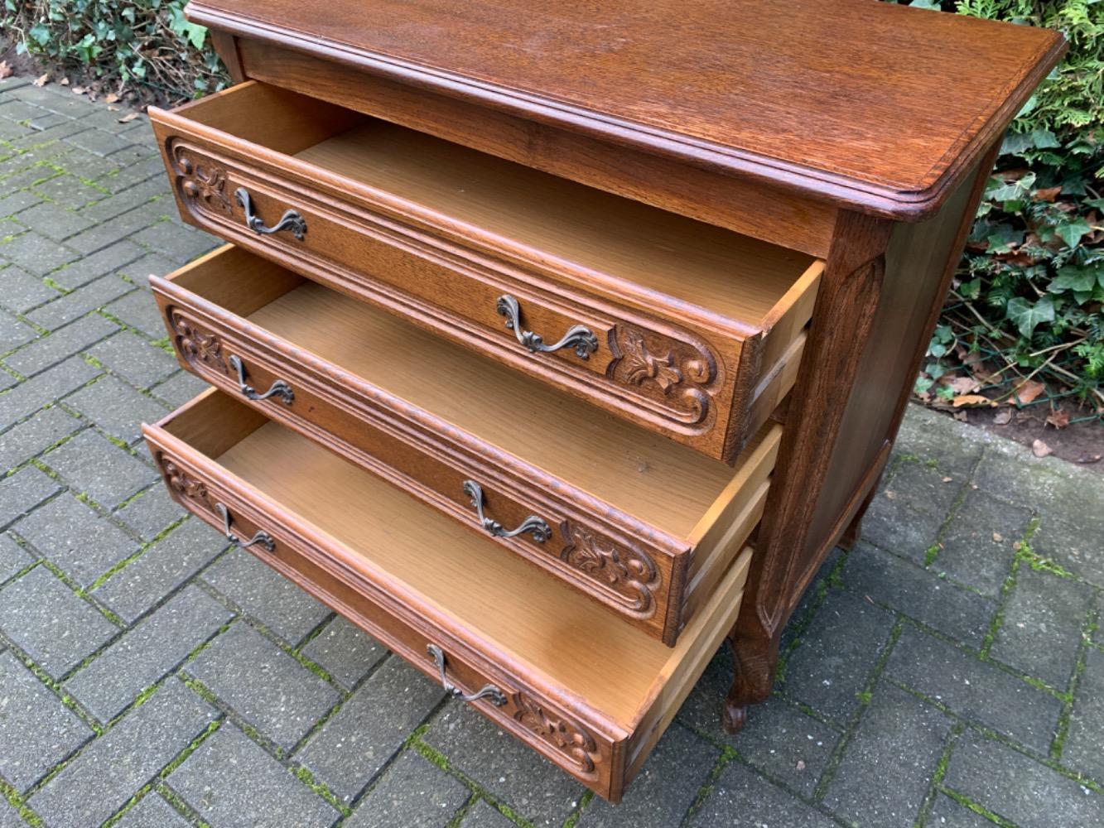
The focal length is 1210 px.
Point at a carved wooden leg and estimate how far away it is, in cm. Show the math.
Position in the image: (749, 674)
Edge pixels: (733, 734), (761, 628)
Size in pixels = sqrt((761 - 733)^2 + (734 - 628)^2) = 110 px
Physical size: about 11.6 cm
Depth = focal length * physical size / size in pixels = 1210 * 11.6 / 110 = 127.6 cm
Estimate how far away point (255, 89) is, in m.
1.251
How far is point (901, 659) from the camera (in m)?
1.426
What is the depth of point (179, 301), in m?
1.250
